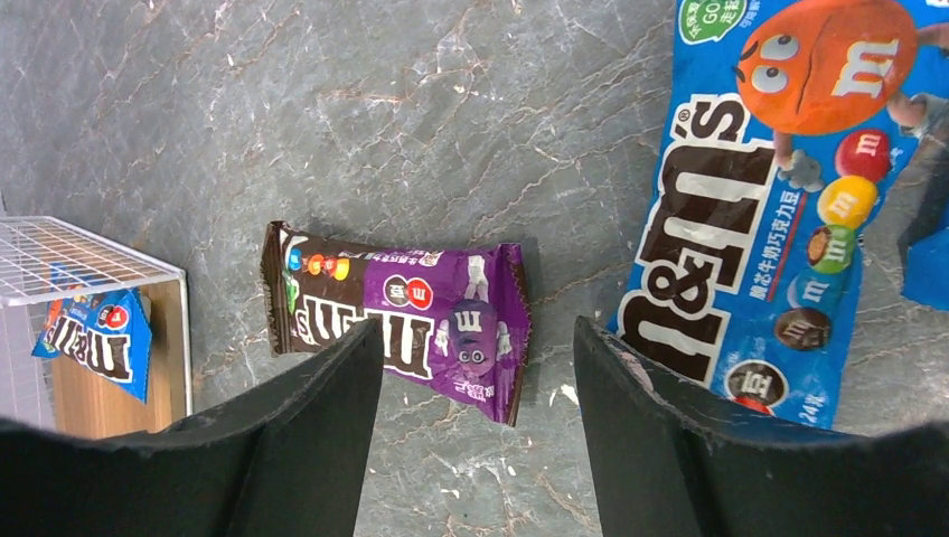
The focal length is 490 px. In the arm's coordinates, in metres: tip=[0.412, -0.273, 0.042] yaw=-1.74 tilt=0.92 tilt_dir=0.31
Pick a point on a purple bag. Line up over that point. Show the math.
Purple bag: at (397, 319)
Spot straight below the gripper: (493, 324)
Error right in the image ≈ -0.037 m
Error up in the image ≈ -0.001 m
Image right, in the arm's axes = (cos(yaw), sin(yaw)) = (cos(-1.74), sin(-1.74)) = (-0.168, -0.986)
Image up, in the arm's axes = (-sin(yaw), cos(yaw)) = (0.986, -0.168)
Move = error right * image right + error up * image up = -0.037 * (-0.168, -0.986) + (-0.001) * (0.986, -0.168) = (0.005, 0.037) m
Target = tip + move = (0.412, -0.273) + (0.005, 0.037) = (0.417, -0.236) m
Distance to move = sqrt(0.005^2 + 0.037^2) = 0.037 m
Lined up already (within 0.02 m)? 0.037 >= 0.02, so no
